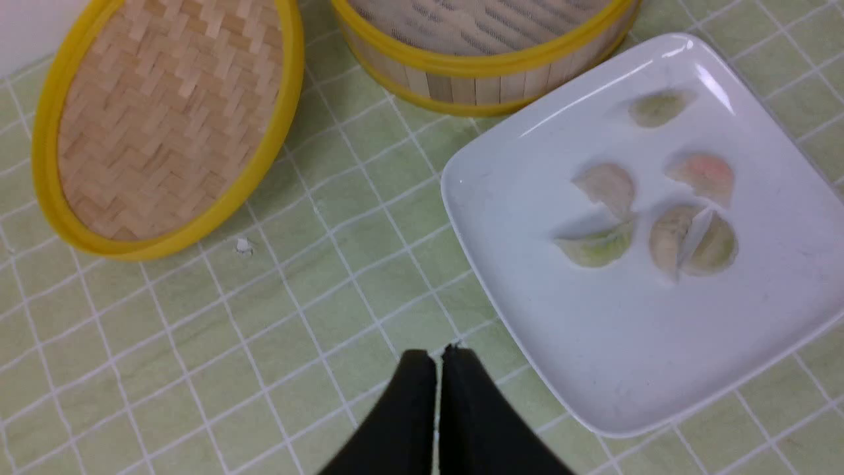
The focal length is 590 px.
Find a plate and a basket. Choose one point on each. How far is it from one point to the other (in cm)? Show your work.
Plate: pixel (640, 345), depth ≈ 41.0 cm
Basket: pixel (174, 84), depth ≈ 49.2 cm
Offset in the image plane ≈ 40.7 cm
Depth offset = 49.2 − 41.0 = 8.2 cm
Total distance = √(offset in the image plane² + depth offset²) = √(40.7² + 8.2²) = 41.5 cm
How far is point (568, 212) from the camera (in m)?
0.440
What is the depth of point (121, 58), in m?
0.511
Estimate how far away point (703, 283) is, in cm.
41.7
